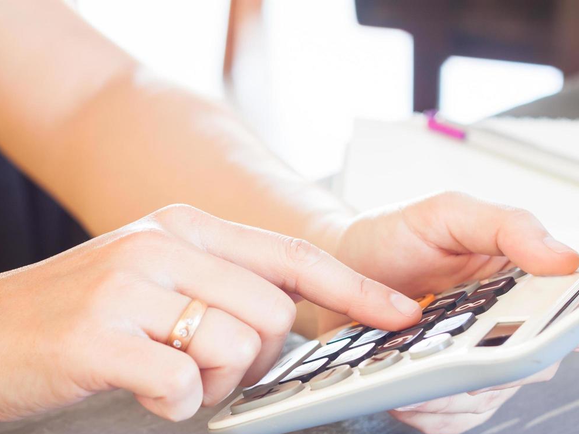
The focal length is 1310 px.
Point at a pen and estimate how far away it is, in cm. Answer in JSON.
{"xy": [552, 162], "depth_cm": 61.8}
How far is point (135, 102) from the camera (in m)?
0.60
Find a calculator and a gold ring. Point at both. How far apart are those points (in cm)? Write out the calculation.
Calculator: at (445, 343), depth ≈ 39.4 cm
Gold ring: at (186, 325), depth ≈ 41.6 cm
Difference in the image plane ≈ 8.2 cm
Depth difference = 41.6 - 39.4 = 2.2 cm
Straight-line distance = √(difference in the image plane² + depth difference²) = √(8.2² + 2.2²) = 8.5 cm
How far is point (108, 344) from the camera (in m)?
0.41
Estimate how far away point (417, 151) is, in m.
0.65
